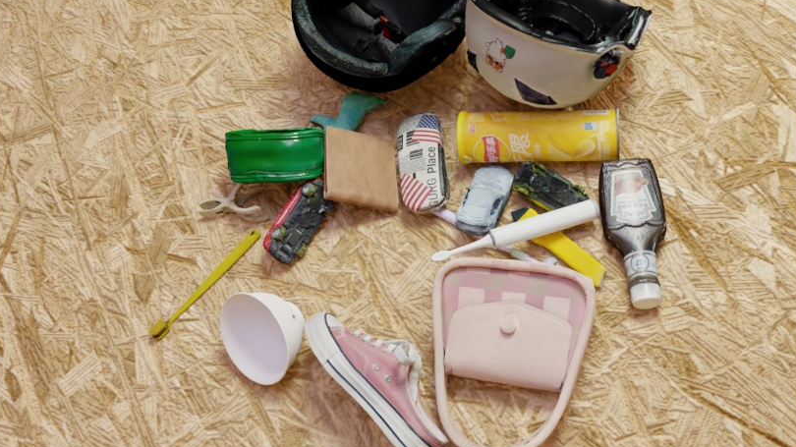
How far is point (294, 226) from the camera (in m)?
1.169
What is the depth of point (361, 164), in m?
1.197
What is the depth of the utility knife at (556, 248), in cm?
114.2
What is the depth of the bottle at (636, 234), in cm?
112.3
